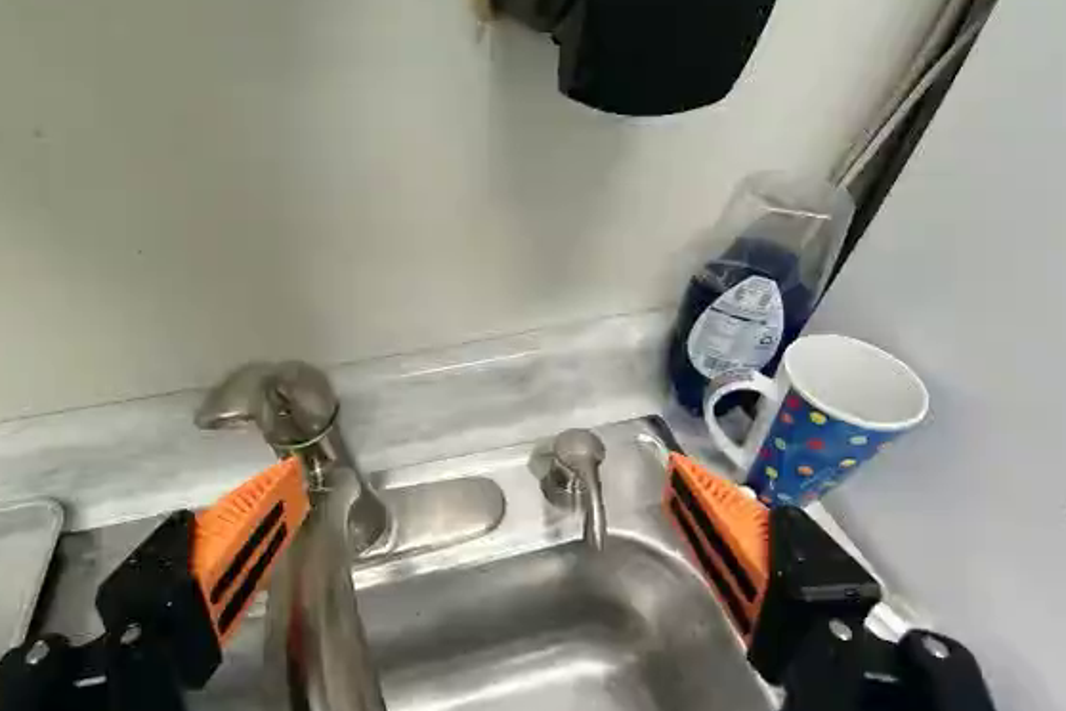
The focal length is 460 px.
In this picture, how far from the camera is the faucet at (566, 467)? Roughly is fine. Approx. 37 centimeters
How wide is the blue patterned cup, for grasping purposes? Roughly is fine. Approx. 9 centimeters
